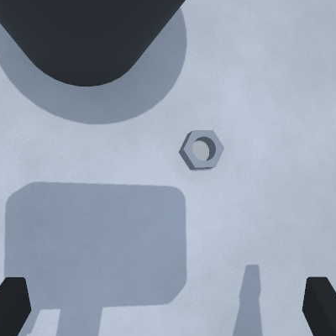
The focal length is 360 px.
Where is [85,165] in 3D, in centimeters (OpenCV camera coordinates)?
(-3.4, -0.1, 15.2)

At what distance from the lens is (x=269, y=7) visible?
0.588 feet

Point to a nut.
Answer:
(210, 143)

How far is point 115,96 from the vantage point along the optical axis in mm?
158

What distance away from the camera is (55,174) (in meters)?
0.149

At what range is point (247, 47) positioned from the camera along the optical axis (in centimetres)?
17.4

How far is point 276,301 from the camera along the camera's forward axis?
0.539ft

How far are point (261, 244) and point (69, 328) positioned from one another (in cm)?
9.0

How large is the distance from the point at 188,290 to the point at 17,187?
83mm

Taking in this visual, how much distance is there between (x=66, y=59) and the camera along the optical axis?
4.53 inches

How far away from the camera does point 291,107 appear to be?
17.6 cm

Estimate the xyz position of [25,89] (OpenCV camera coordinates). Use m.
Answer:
(-0.058, -0.032, 0.150)

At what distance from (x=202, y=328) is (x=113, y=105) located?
104mm

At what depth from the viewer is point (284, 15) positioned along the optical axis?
0.181m
